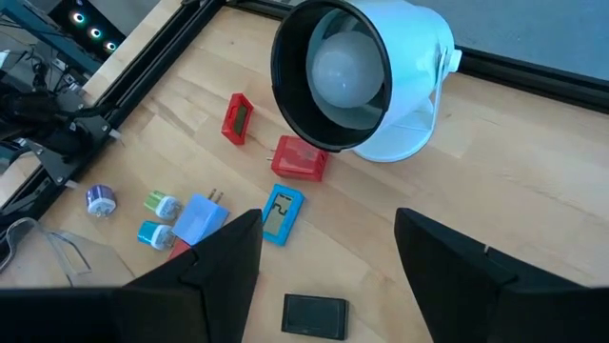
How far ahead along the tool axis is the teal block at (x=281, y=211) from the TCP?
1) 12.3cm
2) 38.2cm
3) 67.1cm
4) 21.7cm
4)
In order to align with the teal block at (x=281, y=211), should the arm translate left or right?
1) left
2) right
1)
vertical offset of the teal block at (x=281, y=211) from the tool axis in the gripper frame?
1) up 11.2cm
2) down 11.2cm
2)
